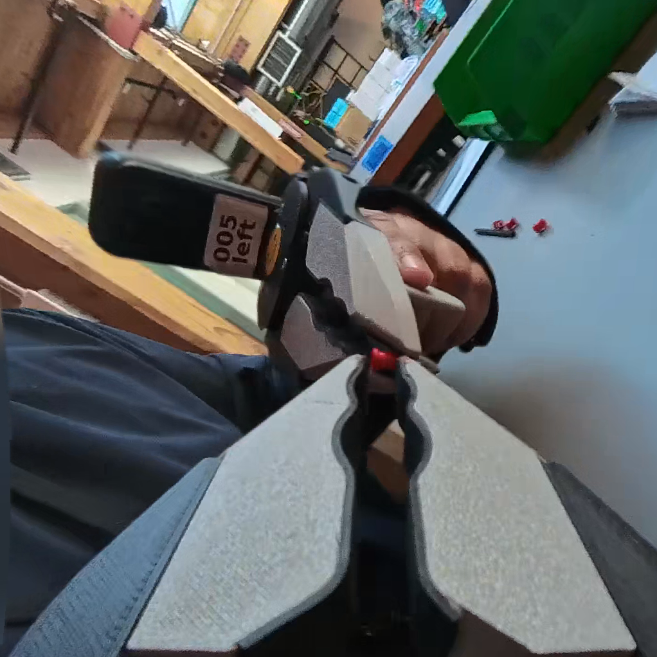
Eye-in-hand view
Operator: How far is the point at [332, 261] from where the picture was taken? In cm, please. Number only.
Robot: 19.9
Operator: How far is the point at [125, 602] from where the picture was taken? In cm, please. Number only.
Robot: 6.8
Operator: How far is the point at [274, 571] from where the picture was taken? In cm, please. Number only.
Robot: 7.1
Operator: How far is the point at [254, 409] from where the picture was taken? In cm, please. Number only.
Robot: 46.0
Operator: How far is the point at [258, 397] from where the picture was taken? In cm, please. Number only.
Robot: 47.1
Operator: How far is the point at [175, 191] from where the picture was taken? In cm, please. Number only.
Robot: 26.0
